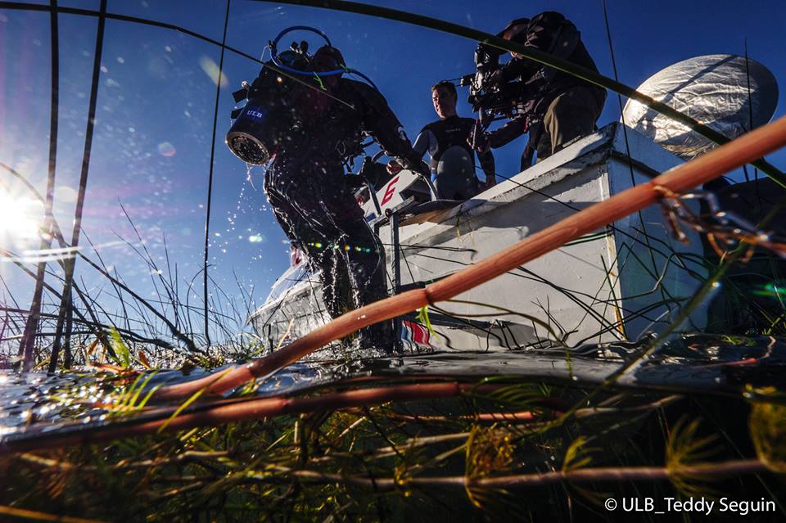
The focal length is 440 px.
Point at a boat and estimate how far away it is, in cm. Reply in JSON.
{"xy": [539, 198], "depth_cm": 220.7}
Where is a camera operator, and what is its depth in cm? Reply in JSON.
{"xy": [545, 88], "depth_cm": 291.4}
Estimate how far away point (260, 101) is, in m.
2.567
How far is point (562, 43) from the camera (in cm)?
272.0
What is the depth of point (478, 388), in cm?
79.9
